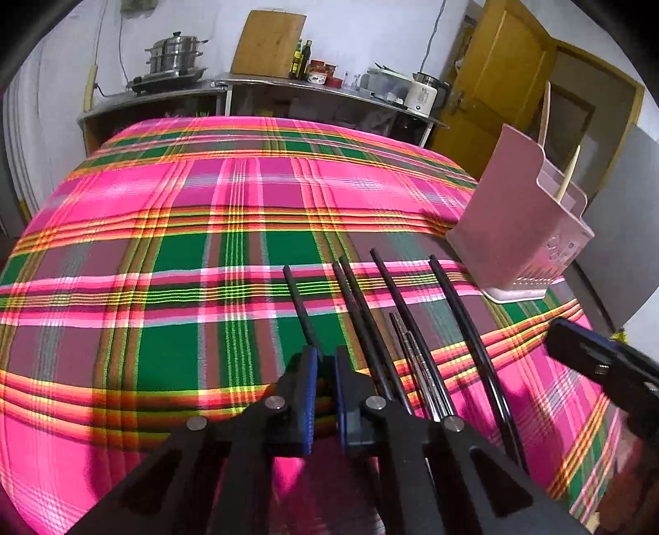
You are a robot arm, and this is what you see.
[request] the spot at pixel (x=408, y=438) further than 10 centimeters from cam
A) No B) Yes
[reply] A
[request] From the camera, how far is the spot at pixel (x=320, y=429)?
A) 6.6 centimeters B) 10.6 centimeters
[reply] B
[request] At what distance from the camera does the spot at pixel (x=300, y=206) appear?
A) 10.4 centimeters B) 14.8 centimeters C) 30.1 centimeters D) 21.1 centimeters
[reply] D
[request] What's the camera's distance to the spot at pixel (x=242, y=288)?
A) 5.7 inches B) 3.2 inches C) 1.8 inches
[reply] A
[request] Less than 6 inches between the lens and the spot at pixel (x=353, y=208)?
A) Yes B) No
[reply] B
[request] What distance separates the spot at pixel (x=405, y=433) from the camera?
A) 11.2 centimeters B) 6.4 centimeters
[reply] B
